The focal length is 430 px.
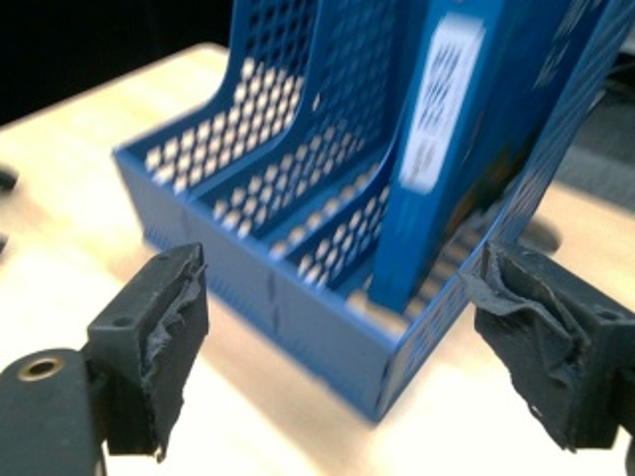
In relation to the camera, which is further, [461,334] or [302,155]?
[302,155]

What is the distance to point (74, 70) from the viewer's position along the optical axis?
1290 millimetres

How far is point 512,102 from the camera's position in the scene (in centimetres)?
26.1

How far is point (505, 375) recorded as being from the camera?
29.4 cm

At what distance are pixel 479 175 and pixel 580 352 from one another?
237 millimetres

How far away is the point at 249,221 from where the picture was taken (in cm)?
36.2

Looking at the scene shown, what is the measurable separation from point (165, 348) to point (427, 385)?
0.252 meters

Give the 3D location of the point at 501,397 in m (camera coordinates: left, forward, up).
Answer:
(-0.120, 0.284, -0.105)

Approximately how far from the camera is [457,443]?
0.867 ft

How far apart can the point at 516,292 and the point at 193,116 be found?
11.58 inches

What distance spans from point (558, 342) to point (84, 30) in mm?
1528

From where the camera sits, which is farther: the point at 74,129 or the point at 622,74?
the point at 622,74

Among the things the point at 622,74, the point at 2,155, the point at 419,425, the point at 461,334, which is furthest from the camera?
the point at 622,74

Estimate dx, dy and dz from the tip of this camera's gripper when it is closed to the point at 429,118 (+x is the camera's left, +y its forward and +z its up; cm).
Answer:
(-5.3, 11.4, 6.9)

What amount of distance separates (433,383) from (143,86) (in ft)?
1.688

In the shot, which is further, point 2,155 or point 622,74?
point 622,74

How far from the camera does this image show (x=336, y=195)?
41.3cm

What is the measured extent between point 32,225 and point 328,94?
11.64 inches

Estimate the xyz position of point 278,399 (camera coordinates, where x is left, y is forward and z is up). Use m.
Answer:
(0.025, 0.282, -0.106)

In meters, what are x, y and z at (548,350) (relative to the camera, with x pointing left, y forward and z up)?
(-0.040, 0.074, -0.019)

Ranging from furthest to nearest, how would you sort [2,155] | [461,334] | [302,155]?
1. [2,155]
2. [302,155]
3. [461,334]

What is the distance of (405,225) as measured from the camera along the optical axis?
27.5cm

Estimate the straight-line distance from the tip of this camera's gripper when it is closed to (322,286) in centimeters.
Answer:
21.2

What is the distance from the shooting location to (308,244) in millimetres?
291

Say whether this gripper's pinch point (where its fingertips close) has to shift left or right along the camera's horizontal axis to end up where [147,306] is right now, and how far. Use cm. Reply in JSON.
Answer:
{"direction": "left", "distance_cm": 3.4}

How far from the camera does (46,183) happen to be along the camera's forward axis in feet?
1.422

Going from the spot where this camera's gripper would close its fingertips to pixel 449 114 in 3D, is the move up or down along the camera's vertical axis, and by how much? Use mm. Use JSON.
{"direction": "up", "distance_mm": 69}
